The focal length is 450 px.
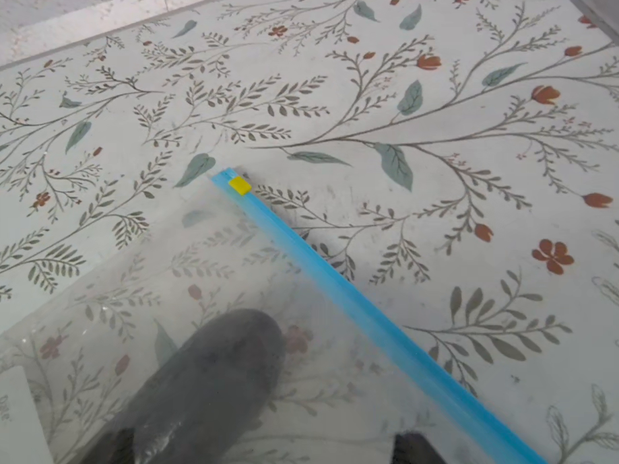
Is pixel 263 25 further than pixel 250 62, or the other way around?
pixel 263 25

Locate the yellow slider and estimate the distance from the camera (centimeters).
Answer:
(240, 186), 26.7 centimeters

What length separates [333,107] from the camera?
1.010 ft

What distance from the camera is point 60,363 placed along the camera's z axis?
0.237 m

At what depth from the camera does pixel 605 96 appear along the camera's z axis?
27.6 centimetres

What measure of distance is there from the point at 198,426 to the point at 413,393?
9.5cm

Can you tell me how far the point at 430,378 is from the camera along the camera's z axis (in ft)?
0.631

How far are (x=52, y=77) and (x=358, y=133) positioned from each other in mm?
295

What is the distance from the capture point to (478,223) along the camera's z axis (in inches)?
9.67

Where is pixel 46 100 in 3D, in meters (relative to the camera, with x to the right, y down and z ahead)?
(-0.233, -0.109, 0.370)

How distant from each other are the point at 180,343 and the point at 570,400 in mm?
176

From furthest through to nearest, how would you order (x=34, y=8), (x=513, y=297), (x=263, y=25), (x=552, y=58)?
1. (x=34, y=8)
2. (x=263, y=25)
3. (x=552, y=58)
4. (x=513, y=297)

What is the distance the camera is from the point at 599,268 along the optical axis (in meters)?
0.224

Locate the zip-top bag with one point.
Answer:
(216, 256)

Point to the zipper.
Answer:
(356, 312)

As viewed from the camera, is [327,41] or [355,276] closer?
[355,276]

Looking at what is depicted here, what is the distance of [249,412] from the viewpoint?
20.9 centimetres

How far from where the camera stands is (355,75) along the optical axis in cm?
32.2

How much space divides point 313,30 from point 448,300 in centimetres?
23.4

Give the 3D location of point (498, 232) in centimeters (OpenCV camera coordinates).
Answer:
(9.5, -0.1, 24.2)
